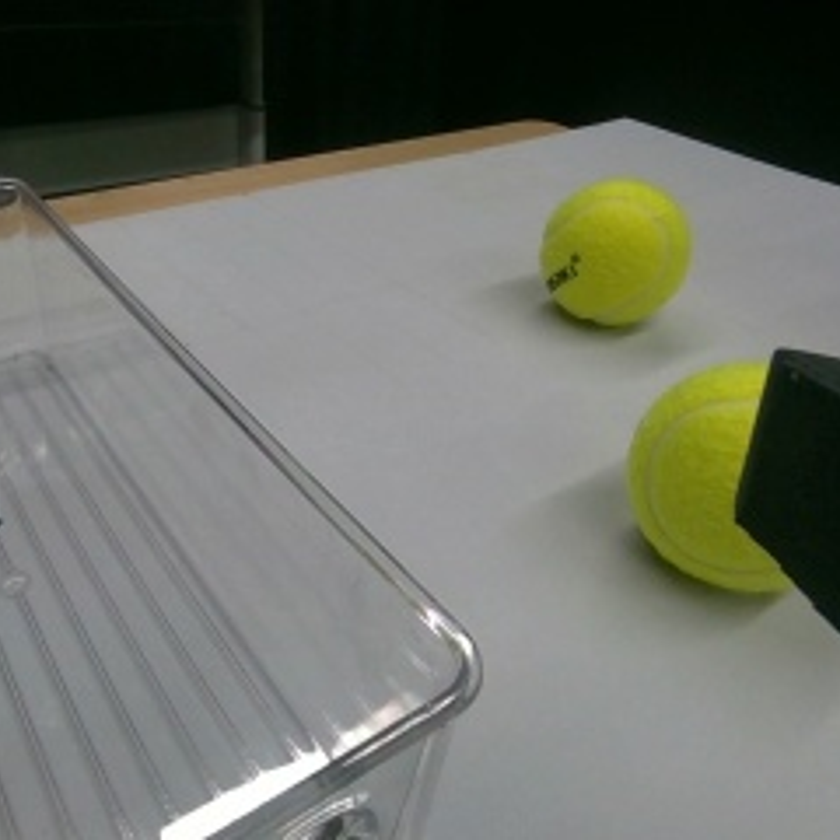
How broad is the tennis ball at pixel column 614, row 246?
About 6.3 centimetres
